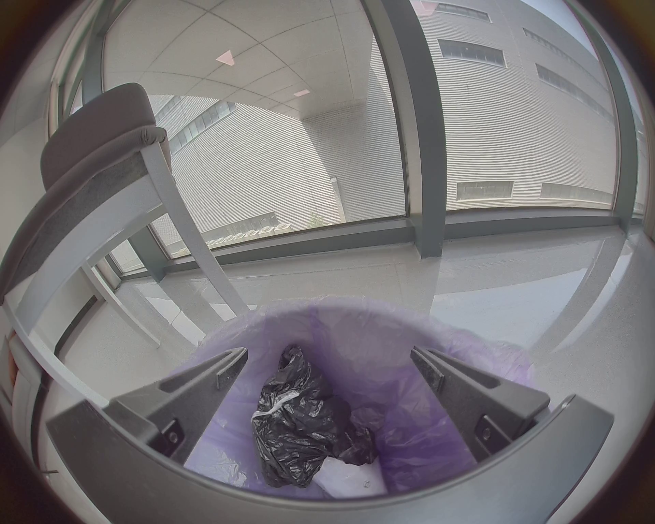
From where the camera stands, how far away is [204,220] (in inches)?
28.62

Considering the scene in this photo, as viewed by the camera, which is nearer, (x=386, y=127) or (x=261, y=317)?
(x=261, y=317)

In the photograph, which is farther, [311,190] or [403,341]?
[311,190]

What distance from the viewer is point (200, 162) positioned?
56.1cm

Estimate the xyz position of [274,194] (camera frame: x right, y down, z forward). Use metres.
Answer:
(-0.189, -0.246, 0.608)

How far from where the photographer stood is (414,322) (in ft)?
0.295

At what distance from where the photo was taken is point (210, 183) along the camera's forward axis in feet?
2.009

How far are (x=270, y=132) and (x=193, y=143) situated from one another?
0.349 metres

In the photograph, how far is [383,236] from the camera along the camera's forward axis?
0.544 metres

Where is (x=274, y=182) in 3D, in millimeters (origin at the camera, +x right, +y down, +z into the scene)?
(-183, -280, 580)

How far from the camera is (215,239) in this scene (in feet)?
2.571

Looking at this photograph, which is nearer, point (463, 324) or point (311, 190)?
point (463, 324)

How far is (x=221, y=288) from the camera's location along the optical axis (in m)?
0.226

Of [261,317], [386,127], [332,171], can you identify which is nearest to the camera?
[261,317]

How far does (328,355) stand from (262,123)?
653 millimetres

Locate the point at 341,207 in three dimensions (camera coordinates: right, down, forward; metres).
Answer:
(0.052, -0.188, 0.595)

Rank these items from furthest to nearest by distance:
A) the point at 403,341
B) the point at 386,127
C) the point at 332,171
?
the point at 332,171 > the point at 386,127 > the point at 403,341

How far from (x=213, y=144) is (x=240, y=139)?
0.417ft

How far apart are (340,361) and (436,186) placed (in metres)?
0.423

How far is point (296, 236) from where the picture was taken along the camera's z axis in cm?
64.4

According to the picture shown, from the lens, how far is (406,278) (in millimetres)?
432

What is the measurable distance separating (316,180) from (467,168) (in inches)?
19.54

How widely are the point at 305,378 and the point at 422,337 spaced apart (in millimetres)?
95
